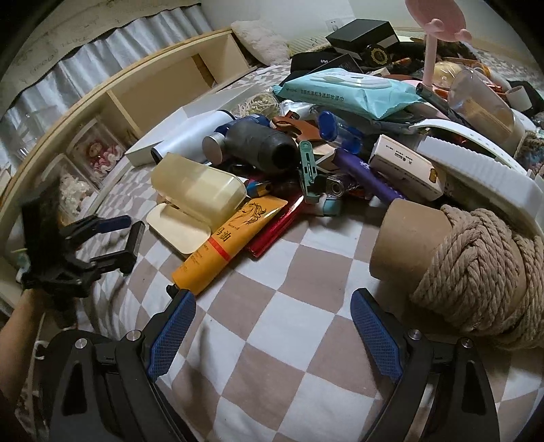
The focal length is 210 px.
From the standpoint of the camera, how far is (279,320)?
0.113 meters

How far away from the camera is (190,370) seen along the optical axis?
0.108m

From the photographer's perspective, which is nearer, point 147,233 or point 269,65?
point 147,233

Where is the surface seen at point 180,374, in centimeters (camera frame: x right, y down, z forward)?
(-6.4, 9.5, 10.9)

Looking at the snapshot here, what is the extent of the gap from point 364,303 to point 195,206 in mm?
154

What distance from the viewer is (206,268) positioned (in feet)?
0.456

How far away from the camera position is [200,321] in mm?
129

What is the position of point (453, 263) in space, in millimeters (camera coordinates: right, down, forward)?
(64, 11, 55)

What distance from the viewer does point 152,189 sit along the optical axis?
31.2cm

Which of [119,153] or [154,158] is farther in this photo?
[119,153]

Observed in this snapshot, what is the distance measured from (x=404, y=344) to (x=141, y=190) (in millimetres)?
422

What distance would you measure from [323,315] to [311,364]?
2.8 centimetres

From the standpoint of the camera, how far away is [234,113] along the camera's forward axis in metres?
0.341

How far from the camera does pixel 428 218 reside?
0.069 meters

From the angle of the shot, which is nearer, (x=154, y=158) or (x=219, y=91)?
(x=154, y=158)

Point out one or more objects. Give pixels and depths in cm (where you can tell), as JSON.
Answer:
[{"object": "teal wipes pack", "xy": [347, 92], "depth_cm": 13.5}, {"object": "wooden shelf headboard", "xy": [153, 95], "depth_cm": 68.3}, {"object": "purple pen", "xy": [367, 175], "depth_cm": 12.2}, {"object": "black foam roller", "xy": [262, 145], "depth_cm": 15.1}, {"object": "white belt", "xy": [480, 137]}]

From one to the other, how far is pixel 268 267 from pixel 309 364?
71 mm

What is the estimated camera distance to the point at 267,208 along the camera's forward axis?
15.4cm
